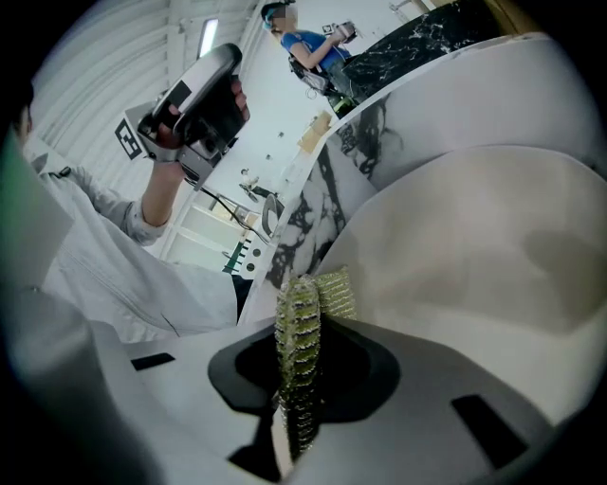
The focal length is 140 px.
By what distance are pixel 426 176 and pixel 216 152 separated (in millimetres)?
259

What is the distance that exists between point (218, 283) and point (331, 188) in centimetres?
33.9

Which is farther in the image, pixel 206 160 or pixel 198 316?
pixel 198 316

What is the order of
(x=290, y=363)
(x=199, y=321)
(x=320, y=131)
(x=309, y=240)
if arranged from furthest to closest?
1. (x=320, y=131)
2. (x=199, y=321)
3. (x=309, y=240)
4. (x=290, y=363)

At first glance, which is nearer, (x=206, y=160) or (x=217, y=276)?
(x=206, y=160)

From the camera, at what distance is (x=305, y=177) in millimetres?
136

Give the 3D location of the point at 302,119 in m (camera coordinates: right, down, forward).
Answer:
(-0.083, -2.934, 2.747)

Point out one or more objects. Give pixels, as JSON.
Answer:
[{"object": "green-yellow mesh scrubber", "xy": [302, 351]}]

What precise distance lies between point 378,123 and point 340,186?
80 millimetres

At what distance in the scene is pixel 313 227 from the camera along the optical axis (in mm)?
137

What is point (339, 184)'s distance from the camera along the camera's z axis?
0.16m

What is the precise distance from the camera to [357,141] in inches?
5.61

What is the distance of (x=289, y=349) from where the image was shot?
68mm

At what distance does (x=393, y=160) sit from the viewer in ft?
0.48

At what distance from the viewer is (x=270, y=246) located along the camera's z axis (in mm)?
124

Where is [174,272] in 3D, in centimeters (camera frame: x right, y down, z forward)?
(-30.1, 6.4, 26.2)

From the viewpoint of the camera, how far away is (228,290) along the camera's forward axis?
0.33 metres

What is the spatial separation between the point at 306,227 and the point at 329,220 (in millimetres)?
31
